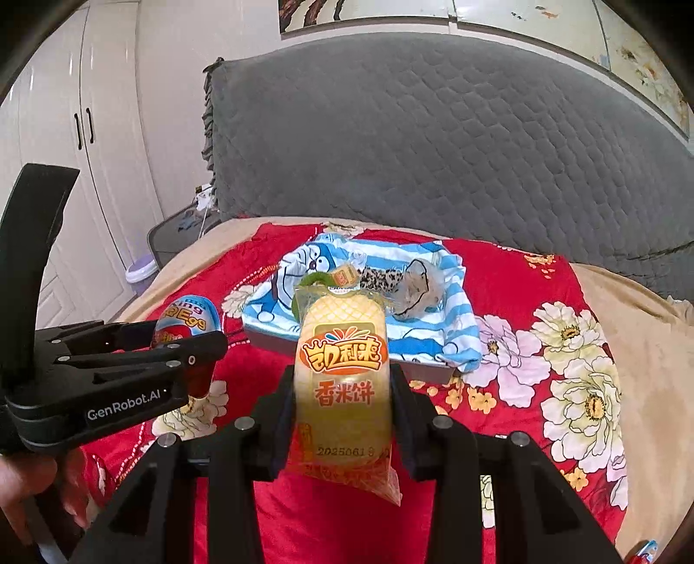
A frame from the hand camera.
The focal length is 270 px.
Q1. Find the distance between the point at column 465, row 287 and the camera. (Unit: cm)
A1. 44.1 cm from the camera.

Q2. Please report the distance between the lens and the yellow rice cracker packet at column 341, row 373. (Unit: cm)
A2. About 10.4 cm.

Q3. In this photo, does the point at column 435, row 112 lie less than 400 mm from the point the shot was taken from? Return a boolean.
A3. false

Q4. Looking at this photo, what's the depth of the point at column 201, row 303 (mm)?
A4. Looks like 167 mm.

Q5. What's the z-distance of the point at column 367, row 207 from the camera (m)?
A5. Its depth is about 0.700 m.

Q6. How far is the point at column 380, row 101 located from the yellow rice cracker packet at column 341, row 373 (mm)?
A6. About 701 mm, straight-line.

